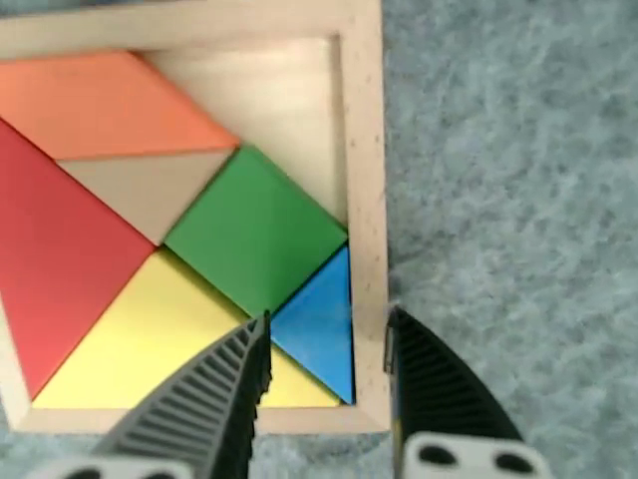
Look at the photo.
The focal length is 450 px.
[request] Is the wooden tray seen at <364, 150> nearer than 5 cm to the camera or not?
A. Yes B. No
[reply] B
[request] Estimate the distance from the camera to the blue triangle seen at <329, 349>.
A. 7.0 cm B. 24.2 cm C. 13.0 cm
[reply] C
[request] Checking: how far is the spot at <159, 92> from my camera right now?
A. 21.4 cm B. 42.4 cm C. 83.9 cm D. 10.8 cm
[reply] D
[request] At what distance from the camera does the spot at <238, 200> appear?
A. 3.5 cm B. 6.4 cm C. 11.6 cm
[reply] C
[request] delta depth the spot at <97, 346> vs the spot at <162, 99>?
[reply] 2.6 cm
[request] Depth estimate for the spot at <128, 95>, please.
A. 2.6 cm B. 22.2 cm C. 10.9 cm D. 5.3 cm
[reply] C
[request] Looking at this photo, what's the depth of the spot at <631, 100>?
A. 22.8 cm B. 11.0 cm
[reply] B
